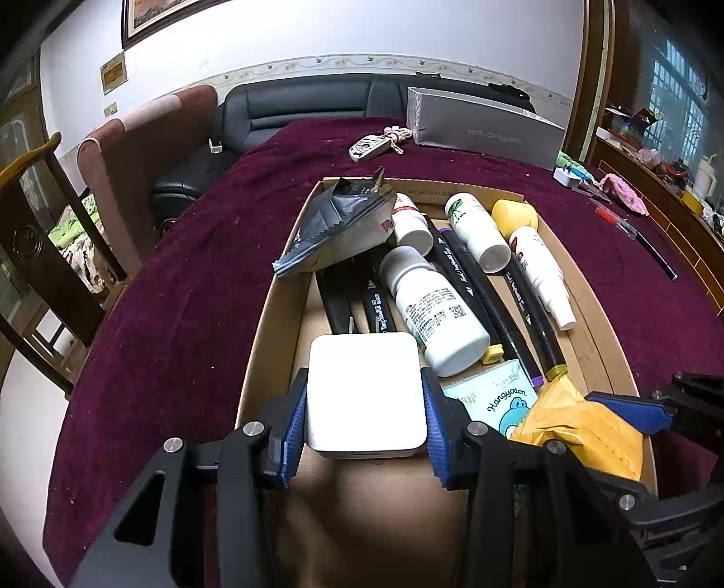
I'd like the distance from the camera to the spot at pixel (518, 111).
450 millimeters
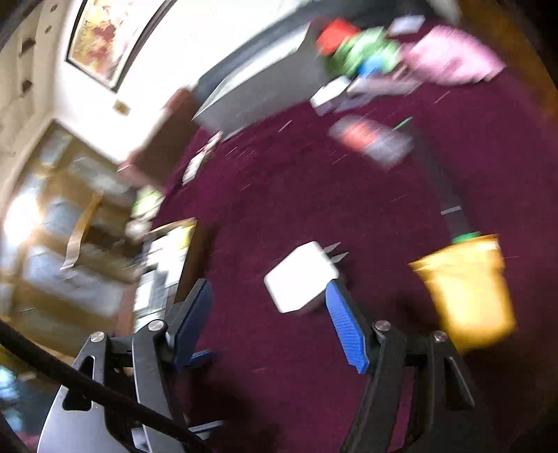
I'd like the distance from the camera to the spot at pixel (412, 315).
124 millimeters
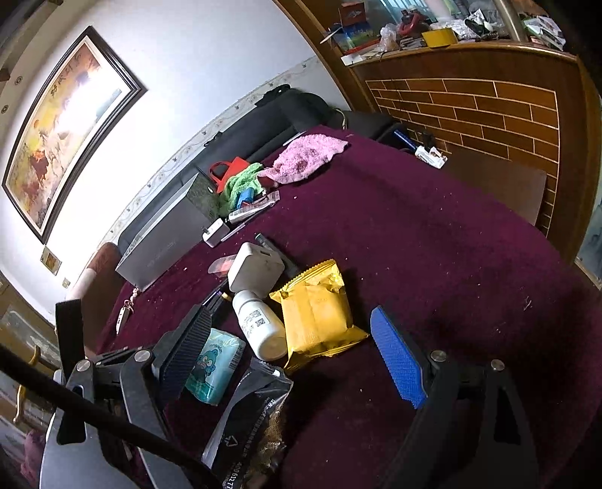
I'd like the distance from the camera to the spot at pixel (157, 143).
1352 millimeters
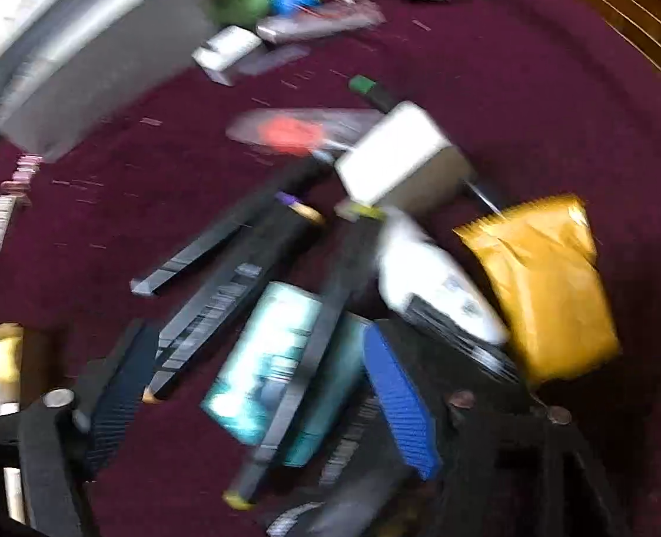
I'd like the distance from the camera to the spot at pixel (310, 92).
243 millimeters
